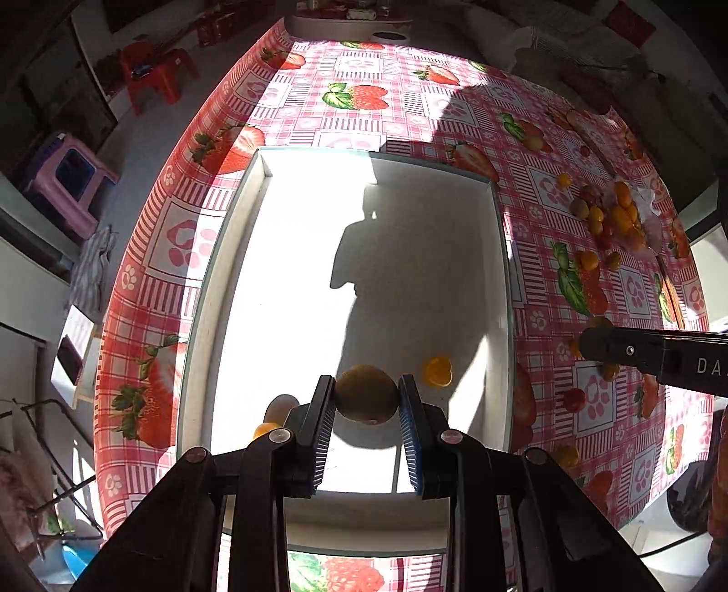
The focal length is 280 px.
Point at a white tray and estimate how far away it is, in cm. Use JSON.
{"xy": [499, 283], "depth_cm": 19.3}
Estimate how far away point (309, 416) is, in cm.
8.6
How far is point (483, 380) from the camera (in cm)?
19.2
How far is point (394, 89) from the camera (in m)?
0.302
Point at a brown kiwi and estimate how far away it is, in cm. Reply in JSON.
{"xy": [366, 394], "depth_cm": 10.8}
